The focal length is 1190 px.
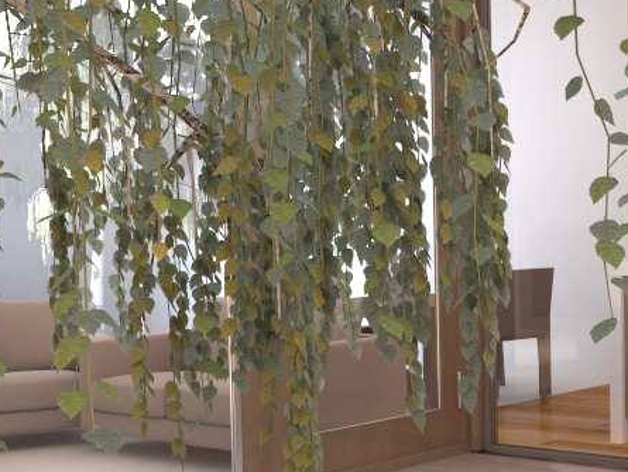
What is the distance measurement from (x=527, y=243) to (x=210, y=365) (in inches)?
124

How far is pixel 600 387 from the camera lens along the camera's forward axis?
14.4 feet

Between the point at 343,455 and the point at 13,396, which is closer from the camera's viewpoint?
the point at 13,396

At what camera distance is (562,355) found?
453 centimetres

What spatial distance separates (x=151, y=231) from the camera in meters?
1.77

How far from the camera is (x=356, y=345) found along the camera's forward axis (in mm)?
1971

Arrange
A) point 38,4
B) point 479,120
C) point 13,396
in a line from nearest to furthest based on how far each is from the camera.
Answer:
1. point 479,120
2. point 38,4
3. point 13,396

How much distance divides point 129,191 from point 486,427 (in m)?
3.39

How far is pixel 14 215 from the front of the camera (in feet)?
12.2

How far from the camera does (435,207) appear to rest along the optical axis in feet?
15.6

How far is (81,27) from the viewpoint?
2.34 ft

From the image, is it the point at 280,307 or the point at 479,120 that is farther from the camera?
the point at 280,307

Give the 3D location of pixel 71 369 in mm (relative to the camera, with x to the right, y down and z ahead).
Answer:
(-677, 396, 3816)

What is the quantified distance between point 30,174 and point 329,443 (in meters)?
1.40

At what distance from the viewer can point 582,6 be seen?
4.44m

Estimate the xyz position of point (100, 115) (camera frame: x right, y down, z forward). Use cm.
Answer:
(-29, -17, 181)

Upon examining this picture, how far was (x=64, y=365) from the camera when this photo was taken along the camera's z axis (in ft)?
2.24

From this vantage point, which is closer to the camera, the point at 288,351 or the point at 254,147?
the point at 288,351

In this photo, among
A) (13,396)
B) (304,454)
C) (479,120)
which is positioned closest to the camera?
(479,120)

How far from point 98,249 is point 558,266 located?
2.86 metres

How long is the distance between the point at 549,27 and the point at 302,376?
309 cm

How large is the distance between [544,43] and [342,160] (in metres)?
3.24

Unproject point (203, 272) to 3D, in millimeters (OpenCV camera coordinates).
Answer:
(-138, 49, 1680)
